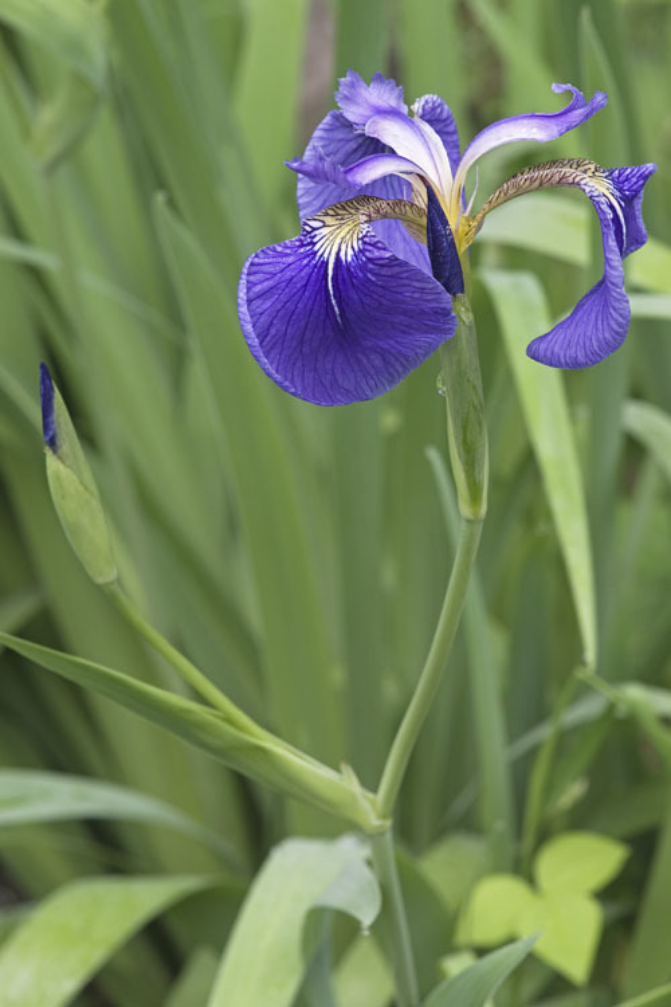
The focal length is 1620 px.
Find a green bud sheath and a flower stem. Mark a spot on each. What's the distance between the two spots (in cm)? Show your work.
Green bud sheath: at (75, 488), depth ≈ 31.8 cm
Flower stem: at (430, 667), depth ≈ 31.7 cm
Difference across the image ≈ 7.8 cm
Depth difference = 31.8 − 31.7 = 0.1 cm
Distance = √(difference across the image² + depth difference²) = √(7.8² + 0.1²) = 7.8 cm
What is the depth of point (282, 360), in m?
0.282
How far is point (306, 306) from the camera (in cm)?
28.4
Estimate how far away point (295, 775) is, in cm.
33.8
